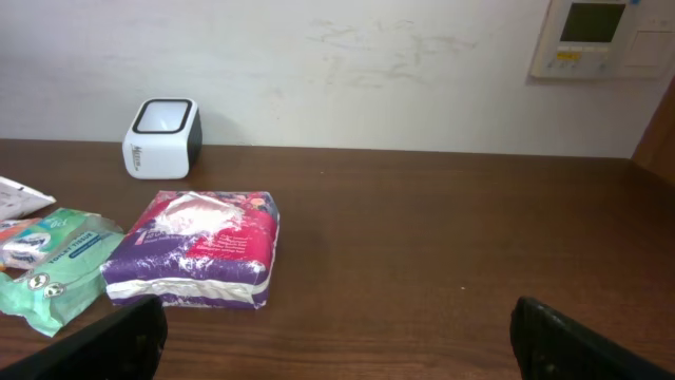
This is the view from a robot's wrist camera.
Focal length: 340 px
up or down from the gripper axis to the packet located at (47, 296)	down
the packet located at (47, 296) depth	10.4 inches
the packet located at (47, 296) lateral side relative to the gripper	left
